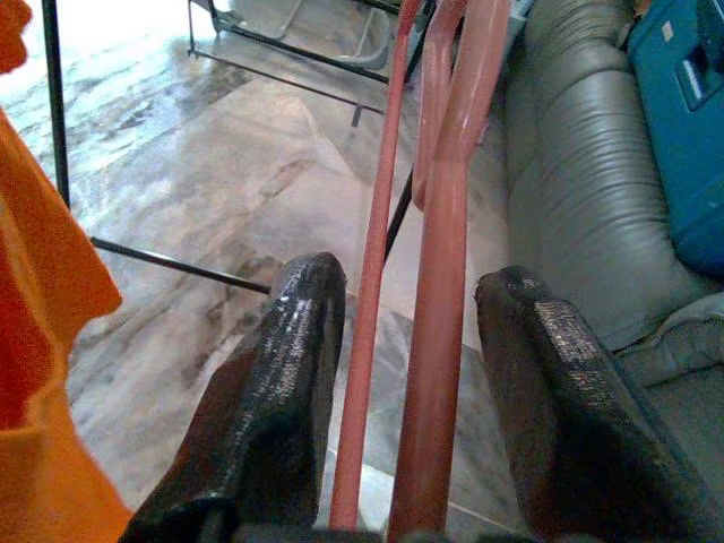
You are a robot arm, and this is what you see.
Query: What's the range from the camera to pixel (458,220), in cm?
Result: Around 10.2 cm
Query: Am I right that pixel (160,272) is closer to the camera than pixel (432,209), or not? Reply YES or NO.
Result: NO
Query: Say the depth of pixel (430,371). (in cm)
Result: Around 8.8 cm
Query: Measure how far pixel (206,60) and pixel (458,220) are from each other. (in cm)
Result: Around 128.4 cm
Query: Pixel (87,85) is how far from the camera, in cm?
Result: Around 104.9 cm
